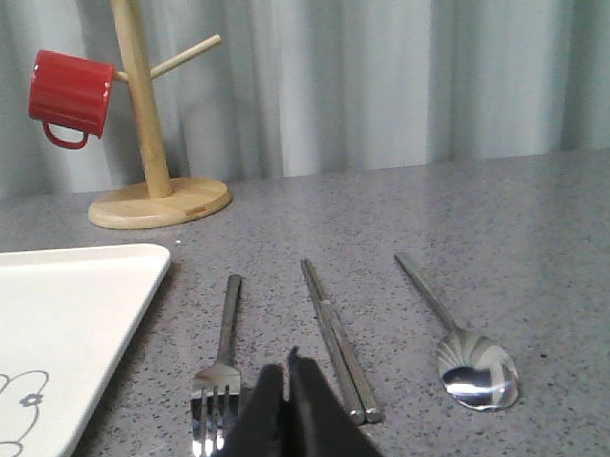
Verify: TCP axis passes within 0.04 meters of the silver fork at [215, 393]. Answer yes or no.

no

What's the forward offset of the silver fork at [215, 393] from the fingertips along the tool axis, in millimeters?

about 119 millimeters

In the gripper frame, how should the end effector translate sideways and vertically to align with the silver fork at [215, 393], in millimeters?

left 34 millimeters; down 81 millimeters

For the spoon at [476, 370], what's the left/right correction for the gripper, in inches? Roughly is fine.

right 4 inches

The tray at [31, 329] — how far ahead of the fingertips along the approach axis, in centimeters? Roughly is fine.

about 22 centimeters

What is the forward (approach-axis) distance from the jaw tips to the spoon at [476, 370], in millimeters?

about 131 millimeters

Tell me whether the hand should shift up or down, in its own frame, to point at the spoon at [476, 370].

down

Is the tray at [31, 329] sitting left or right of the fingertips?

left

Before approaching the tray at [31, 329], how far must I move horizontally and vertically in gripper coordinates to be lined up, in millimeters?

left 165 millimeters; down 100 millimeters

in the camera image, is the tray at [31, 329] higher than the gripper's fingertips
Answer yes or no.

yes

